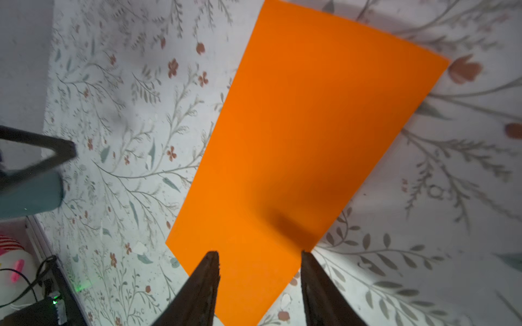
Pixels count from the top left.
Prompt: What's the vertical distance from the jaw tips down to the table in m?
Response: I'd estimate 0.037 m.

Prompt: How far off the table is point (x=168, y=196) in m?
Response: Its height is 0.000 m.

